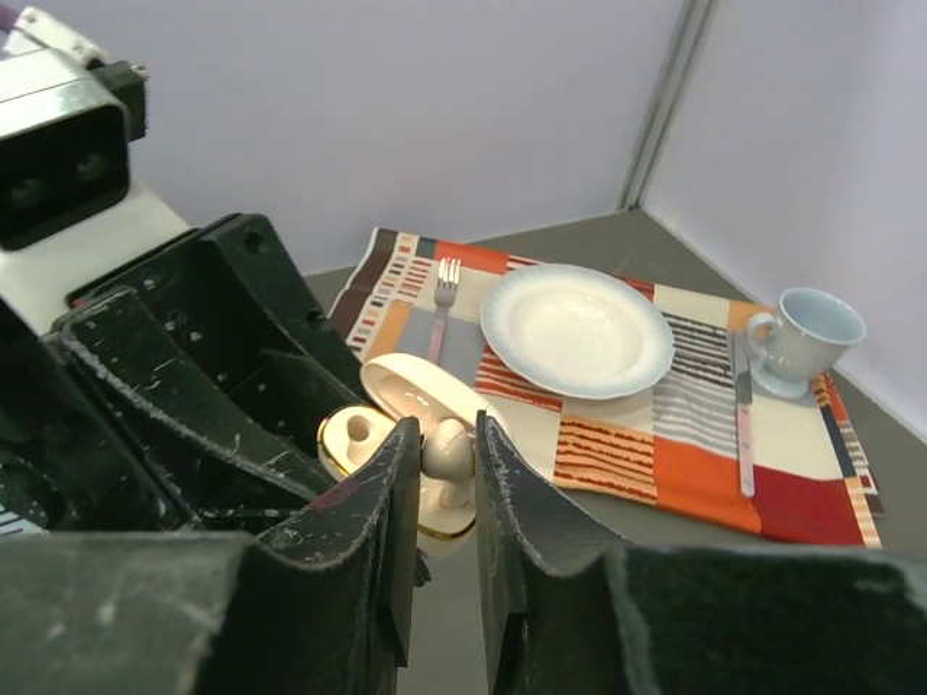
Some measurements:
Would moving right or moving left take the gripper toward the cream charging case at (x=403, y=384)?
left

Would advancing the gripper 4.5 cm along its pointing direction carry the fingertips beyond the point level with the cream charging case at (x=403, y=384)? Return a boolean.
true

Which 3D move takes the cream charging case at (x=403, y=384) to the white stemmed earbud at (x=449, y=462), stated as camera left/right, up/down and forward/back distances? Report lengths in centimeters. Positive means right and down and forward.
1.4, 1.9, -1.7

